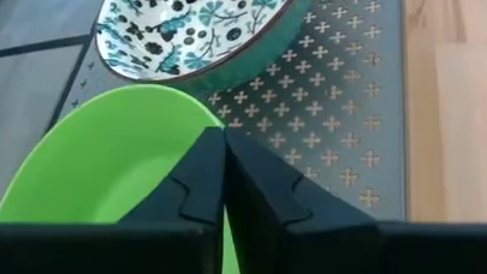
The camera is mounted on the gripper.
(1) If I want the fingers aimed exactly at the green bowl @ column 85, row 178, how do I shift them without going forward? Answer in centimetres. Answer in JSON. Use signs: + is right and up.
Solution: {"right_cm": -6, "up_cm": -5}
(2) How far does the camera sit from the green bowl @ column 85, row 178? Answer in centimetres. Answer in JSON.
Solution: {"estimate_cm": 18}
